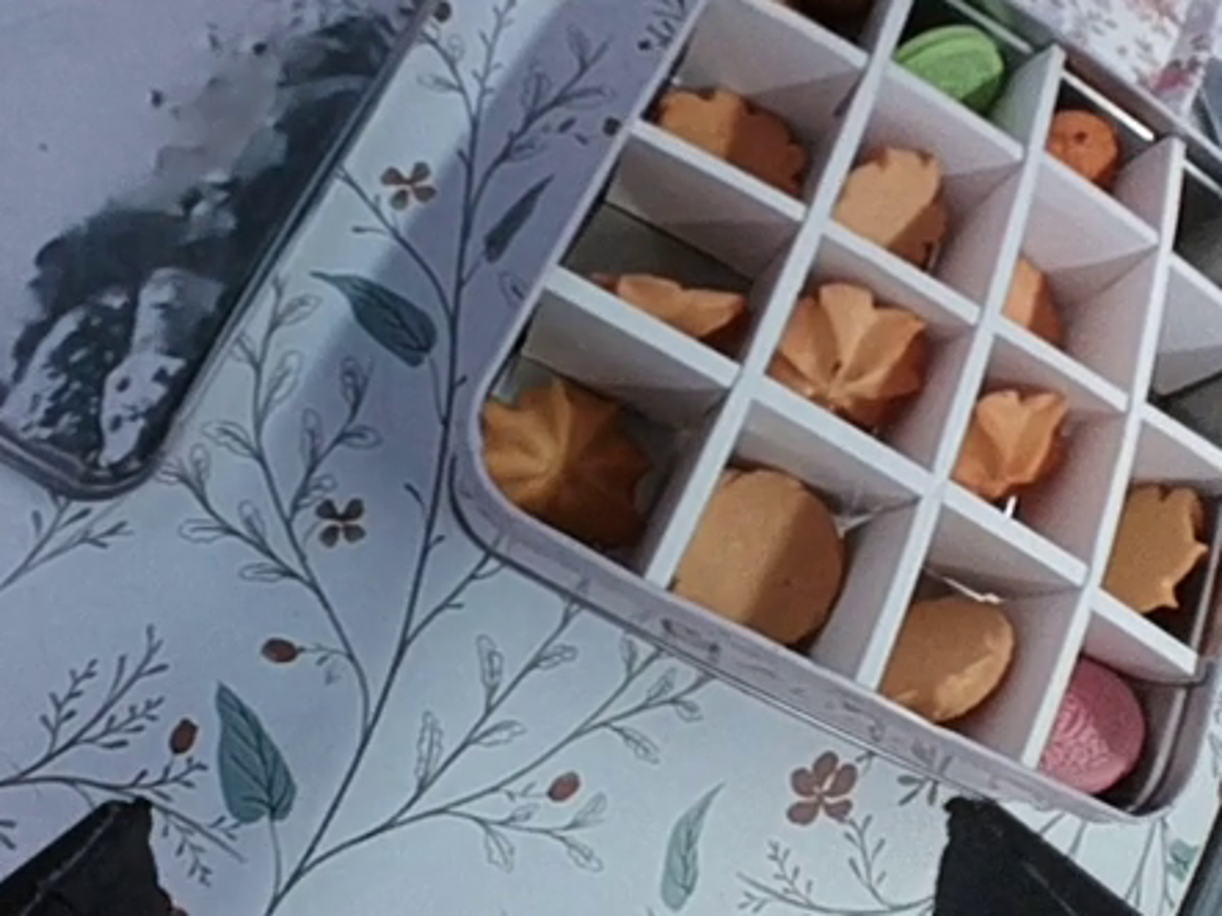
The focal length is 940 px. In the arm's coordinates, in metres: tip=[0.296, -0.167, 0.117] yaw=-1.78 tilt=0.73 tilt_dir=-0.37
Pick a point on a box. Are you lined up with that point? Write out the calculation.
Box: at (859, 335)
Going straight down, the gripper lands at: (479, 753)
Gap right in the image ≈ 0.080 m
Gap up in the image ≈ 0.091 m
Image right, in the arm's axes = (cos(yaw), sin(yaw)) = (cos(-1.78), sin(-1.78)) = (-0.208, -0.978)
Image up, in the arm's axes = (-sin(yaw), cos(yaw)) = (0.978, -0.208)
Move = gap right × image right + gap up × image up = 0.080 × (-0.208, -0.978) + 0.091 × (0.978, -0.208) = (0.072, -0.097) m
Goal = tip + move = (0.296, -0.167) + (0.072, -0.097) = (0.368, -0.264) m
Distance to move = √(0.072² + (-0.097)²) = 0.121 m
Lined up (within 0.02 m)? 0.121 ≥ 0.02, so no
